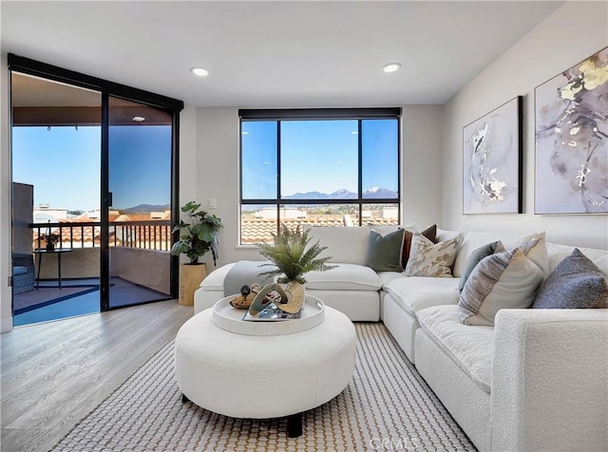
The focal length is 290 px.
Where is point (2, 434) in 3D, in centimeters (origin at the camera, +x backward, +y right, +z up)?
(-134, -139, -96)

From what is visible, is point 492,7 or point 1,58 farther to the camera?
point 1,58

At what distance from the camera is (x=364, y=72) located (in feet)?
9.53

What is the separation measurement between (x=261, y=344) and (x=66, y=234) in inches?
189

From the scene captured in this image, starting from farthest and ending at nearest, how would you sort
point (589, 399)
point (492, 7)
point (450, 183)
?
1. point (450, 183)
2. point (492, 7)
3. point (589, 399)

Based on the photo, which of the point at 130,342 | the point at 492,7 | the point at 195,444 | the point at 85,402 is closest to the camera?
the point at 195,444

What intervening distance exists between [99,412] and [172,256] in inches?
97.5

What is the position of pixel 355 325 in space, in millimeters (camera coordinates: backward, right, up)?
(-2777, 494, -948)

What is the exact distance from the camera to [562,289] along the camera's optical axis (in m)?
1.23

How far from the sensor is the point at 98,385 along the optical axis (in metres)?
1.75

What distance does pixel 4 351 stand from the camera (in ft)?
7.17

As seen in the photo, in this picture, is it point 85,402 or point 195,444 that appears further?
point 85,402

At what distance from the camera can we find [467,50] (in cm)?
252

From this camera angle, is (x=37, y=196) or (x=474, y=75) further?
(x=37, y=196)

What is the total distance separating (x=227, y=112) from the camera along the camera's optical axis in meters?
3.99

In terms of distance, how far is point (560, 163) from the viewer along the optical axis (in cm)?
198

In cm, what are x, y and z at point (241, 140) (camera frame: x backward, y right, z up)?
(-412, -88, 122)

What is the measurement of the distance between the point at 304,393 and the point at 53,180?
4.72 meters

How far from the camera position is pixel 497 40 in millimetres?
2369

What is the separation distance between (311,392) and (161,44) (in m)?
2.80

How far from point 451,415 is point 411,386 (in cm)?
33

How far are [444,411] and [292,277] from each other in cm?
105

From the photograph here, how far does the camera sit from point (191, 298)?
3.48 m
